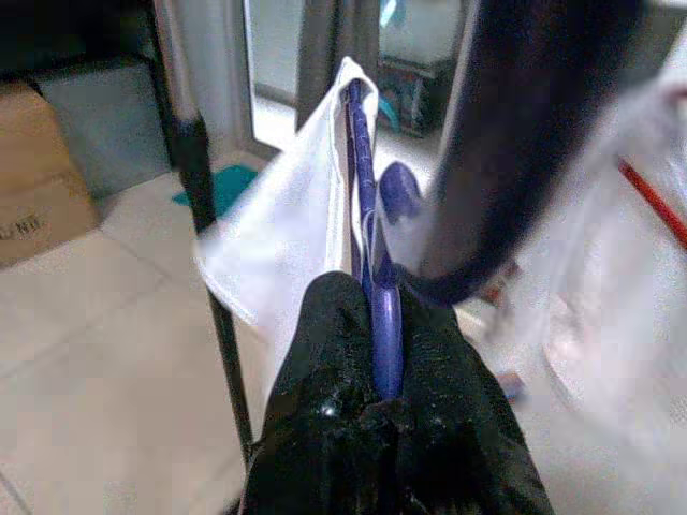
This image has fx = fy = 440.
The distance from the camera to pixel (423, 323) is 7.4 cm.
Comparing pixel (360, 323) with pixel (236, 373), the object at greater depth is pixel (236, 373).
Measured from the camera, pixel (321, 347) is 6.9 cm away.
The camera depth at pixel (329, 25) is 107.8 cm.
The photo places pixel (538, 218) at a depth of 6.5 cm.
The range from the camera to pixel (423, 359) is 6.8 cm.
